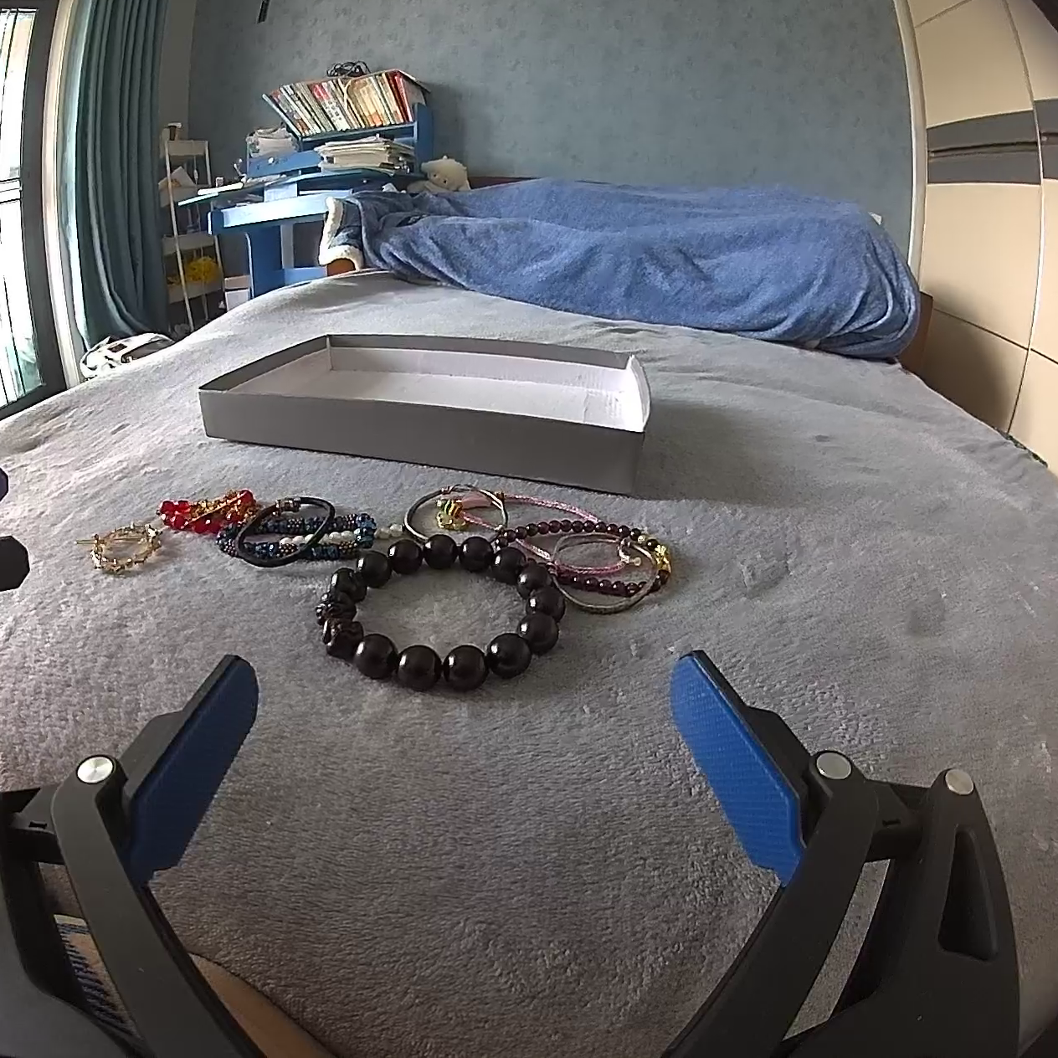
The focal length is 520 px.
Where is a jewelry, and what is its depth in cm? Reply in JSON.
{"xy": [374, 655], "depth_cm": 16.0}
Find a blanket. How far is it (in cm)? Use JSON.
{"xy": [783, 266], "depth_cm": 80.8}
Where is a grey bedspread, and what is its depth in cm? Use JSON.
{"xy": [518, 867], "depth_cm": 10.4}
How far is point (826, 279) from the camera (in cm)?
74.5
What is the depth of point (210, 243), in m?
1.94
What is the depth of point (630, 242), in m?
0.96
